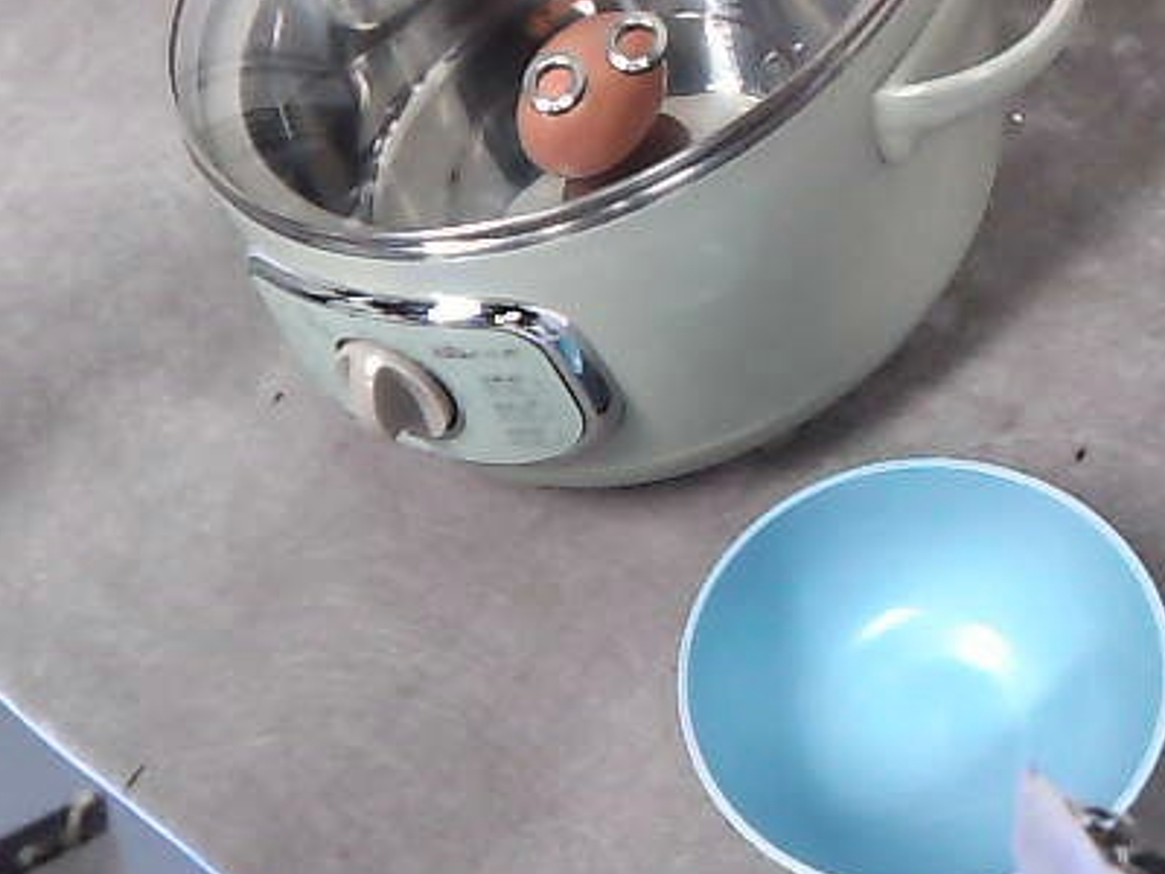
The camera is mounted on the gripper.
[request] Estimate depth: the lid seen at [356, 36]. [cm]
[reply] 45.5 cm
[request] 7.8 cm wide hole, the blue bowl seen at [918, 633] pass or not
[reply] Nope
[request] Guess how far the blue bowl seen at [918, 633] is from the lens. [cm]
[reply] 37.7 cm
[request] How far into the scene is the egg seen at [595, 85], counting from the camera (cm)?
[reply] 41.9 cm
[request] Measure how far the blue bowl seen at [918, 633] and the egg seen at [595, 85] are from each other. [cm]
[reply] 20.1 cm
